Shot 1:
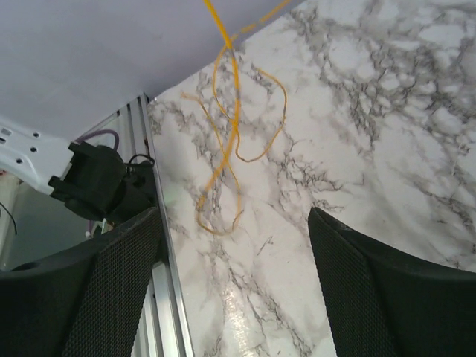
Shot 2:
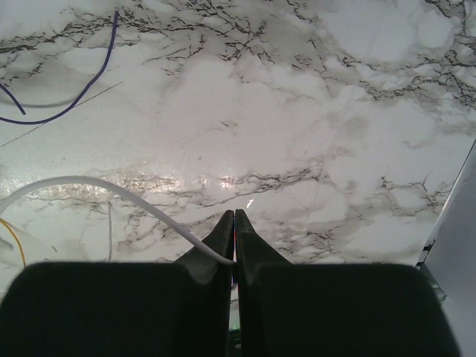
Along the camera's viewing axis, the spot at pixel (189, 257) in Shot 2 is 0.09 m out.
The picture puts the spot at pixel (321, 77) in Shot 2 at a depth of 0.23 m.
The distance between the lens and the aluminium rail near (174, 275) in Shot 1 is 0.38 m.
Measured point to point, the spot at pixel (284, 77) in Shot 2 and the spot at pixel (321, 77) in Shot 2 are 0.03 m apart.
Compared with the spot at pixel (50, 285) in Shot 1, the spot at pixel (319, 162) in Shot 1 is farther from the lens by 0.31 m.
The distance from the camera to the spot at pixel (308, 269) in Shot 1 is 0.31 m.
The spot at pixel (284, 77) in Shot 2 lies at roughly 0.22 m from the camera.
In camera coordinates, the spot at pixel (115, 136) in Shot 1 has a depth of 0.59 m.
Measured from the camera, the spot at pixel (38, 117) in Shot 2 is 0.20 m away.
